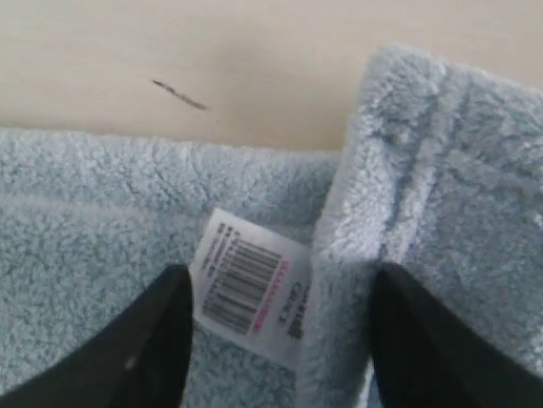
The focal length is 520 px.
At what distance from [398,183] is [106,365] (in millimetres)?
70

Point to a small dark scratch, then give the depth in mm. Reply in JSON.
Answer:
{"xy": [179, 96], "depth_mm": 143}

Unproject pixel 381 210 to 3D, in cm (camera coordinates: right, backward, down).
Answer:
(2.5, -11.5, 0.2)

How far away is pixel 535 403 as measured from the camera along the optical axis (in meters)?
0.069

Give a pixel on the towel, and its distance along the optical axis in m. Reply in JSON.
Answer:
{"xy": [58, 250], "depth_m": 0.143}

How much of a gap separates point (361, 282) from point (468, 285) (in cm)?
2.3

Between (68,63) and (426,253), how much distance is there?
0.112m

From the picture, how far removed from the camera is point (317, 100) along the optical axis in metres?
0.135

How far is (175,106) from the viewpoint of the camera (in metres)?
0.143

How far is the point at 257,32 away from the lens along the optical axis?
0.454 feet

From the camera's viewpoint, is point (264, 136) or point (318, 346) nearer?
point (318, 346)

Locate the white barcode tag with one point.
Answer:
(252,287)

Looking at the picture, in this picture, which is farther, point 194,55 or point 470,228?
point 194,55

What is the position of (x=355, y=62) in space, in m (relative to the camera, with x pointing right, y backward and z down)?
(0.022, -0.134, -0.037)

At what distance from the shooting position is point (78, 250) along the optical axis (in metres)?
0.142

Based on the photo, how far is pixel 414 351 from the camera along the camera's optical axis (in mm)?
93

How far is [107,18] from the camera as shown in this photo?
148mm

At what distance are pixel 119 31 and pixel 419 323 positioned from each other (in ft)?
0.370

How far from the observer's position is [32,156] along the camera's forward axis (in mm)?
142

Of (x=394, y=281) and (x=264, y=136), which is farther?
(x=264, y=136)
